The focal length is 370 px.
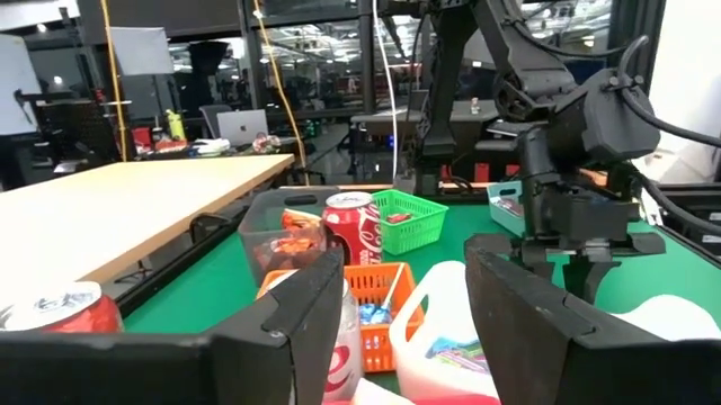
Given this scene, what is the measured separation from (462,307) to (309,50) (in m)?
3.485

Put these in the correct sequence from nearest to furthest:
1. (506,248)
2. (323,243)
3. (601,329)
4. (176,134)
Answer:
(601,329) < (506,248) < (323,243) < (176,134)

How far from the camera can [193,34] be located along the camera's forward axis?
3.212 meters

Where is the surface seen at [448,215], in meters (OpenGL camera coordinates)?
(0.159, -0.017, -0.681)

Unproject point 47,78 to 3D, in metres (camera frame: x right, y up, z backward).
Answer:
(-2.512, 1.020, -2.869)

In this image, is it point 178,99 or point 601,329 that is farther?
point 178,99

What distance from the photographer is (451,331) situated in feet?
1.130

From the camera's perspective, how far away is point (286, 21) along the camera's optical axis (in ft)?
10.888

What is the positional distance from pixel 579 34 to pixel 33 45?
4539 millimetres

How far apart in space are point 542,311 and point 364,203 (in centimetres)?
33.2

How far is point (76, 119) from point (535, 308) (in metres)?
2.685

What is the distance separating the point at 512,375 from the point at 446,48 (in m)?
0.598

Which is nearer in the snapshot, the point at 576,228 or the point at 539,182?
the point at 576,228

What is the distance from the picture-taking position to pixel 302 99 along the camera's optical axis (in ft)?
11.507

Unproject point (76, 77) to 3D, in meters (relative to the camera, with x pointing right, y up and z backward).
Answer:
(-2.309, 1.038, -2.893)

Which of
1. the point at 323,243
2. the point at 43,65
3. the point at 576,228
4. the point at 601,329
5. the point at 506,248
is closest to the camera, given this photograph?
the point at 601,329

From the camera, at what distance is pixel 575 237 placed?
31.5 cm

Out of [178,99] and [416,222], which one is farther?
[178,99]

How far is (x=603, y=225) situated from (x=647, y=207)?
416mm

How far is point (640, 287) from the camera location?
0.424 m

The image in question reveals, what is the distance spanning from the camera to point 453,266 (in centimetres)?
33.8

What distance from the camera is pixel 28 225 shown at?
724 mm

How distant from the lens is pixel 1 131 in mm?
2779
